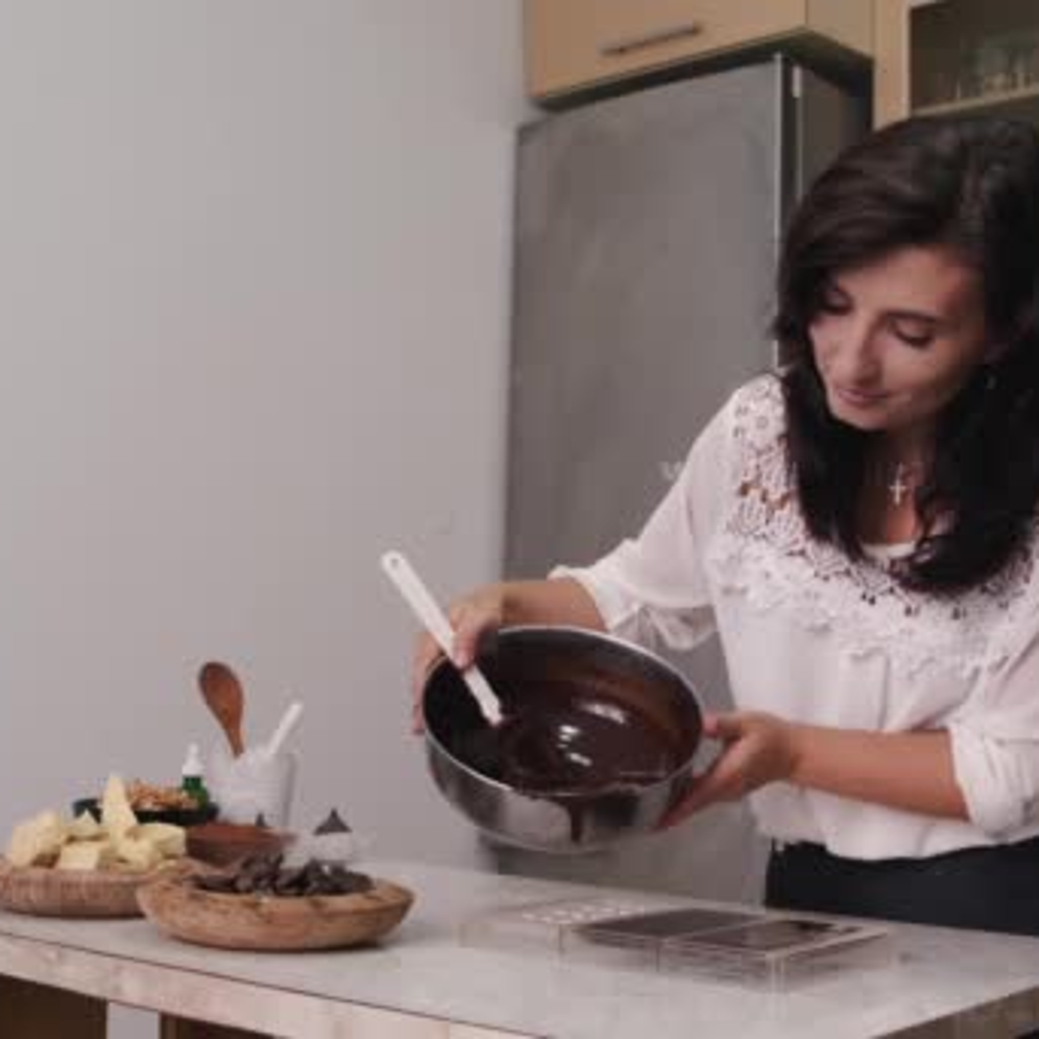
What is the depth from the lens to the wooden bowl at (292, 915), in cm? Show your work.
Edges: (141, 908), (411, 909)
True size parallel to the image plane ≈ 16.8 cm
Apparent size = √((411 - 141)² + (909 - 908)²) = 270 px
Focal length ≈ 1800 px
Distance from the camera = focal length × true size / apparent size = 1800 × 16.8 / 270 = 112.0 cm
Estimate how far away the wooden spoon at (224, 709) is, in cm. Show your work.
Edges: (206, 661), (243, 753)
True size parallel to the image plane ≈ 10.6 cm
Apparent size = √((243 - 206)² + (753 - 661)²) = 99 px
Distance from the camera = focal length × true size / apparent size = 1800 × 10.6 / 99 = 192.7 cm
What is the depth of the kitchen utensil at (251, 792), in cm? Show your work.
Edges: (205, 780), (295, 780)
True size parallel to the image plane ≈ 8.6 cm
Apparent size = 295 - 205 = 90 px
Distance from the camera = focal length × true size / apparent size = 1800 × 8.6 / 90 = 172.0 cm
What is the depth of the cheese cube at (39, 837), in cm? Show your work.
Edges: (8, 837), (68, 837)
True size parallel to the image plane ≈ 4.3 cm
Apparent size = 68 - 8 = 60 px
Distance from the camera = focal length × true size / apparent size = 1800 × 4.3 / 60 = 129.0 cm
